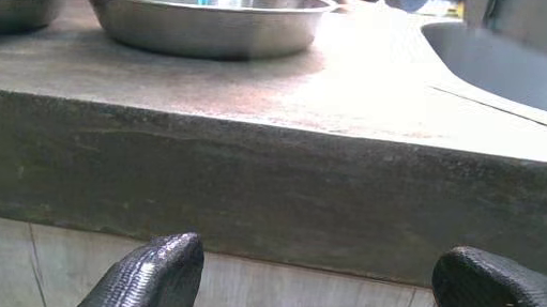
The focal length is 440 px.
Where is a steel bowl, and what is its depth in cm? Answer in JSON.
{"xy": [191, 18], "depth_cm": 25.2}
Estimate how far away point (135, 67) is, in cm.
25.3
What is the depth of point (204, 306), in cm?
28.7
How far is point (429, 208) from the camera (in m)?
0.204
